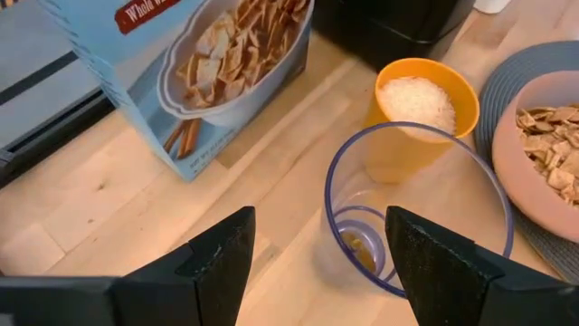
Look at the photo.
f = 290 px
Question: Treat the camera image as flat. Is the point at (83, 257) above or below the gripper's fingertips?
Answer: Below.

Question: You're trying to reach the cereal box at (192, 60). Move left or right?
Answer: Left.

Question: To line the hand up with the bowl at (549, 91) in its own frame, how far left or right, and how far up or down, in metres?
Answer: 0.243 metres right, 0.027 metres up.

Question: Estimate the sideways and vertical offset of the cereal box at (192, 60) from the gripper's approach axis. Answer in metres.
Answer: 0.074 metres left, 0.055 metres up.

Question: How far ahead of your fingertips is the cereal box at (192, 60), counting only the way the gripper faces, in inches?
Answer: 3.9 inches.

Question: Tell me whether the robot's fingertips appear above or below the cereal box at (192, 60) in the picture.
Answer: Below.

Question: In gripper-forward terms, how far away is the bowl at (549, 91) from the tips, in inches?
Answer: 7.8 inches.

